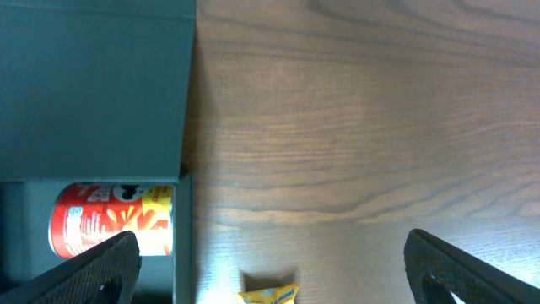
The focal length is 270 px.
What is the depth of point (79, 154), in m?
0.223
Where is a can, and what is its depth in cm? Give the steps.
Pixel: (99, 210)
Opposite edges: (50, 220), (171, 220)
Size in the image = 171 − 50 = 121 px
Real size ≈ 9.9 cm
Depth = focal length × real size / size in the image = 270 × 9.9 / 121 = 22.1 cm
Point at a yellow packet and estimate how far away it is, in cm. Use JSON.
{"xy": [289, 290], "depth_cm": 30.9}
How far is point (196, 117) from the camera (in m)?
0.303
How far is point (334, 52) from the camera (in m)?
0.316
